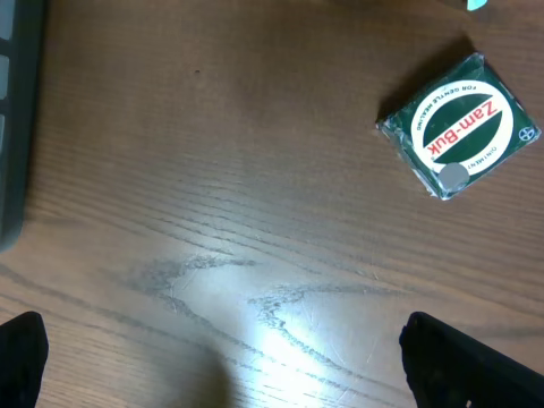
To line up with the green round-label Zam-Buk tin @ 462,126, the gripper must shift right.
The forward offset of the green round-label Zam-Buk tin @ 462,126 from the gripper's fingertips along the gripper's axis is 5.6 in.
